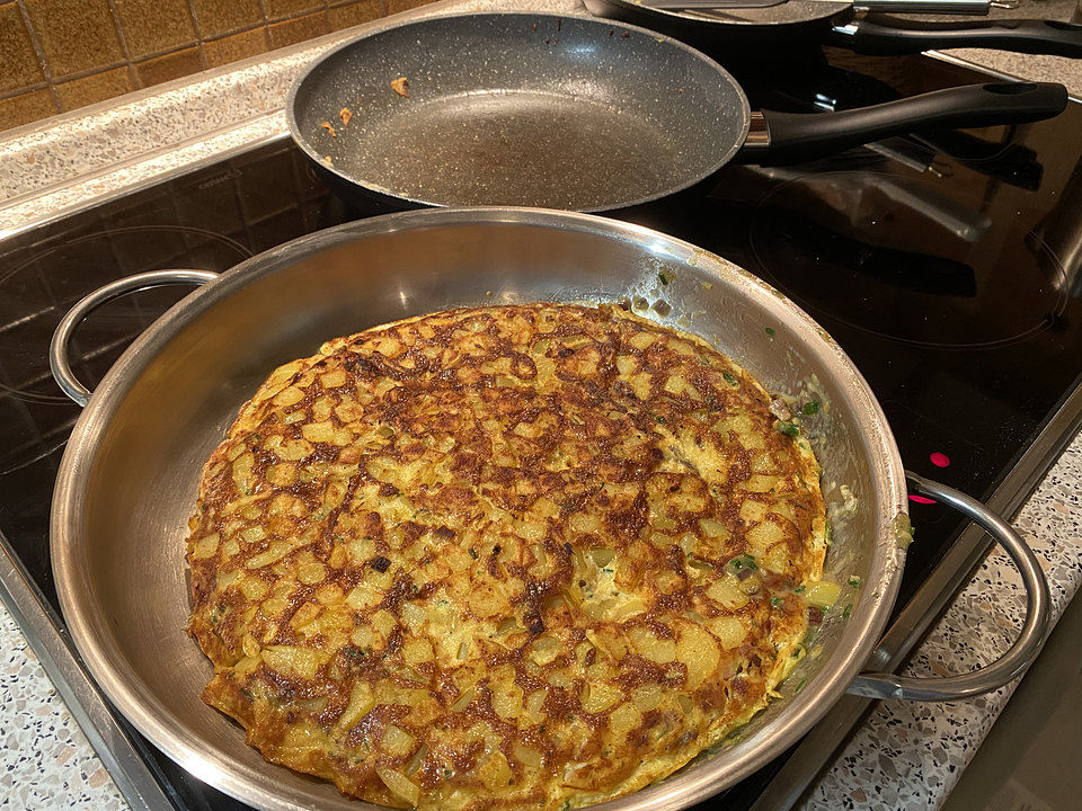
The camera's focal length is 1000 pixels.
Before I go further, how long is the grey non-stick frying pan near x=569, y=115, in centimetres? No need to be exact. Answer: Best guess, 50 centimetres.
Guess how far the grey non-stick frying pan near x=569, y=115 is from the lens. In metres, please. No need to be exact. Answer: It's roughly 0.67 metres from the lens.
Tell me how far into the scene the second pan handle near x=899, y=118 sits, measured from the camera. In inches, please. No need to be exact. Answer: 23 inches from the camera.
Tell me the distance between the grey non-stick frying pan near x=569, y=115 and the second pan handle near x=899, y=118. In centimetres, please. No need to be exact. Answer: My estimate is 21 centimetres.
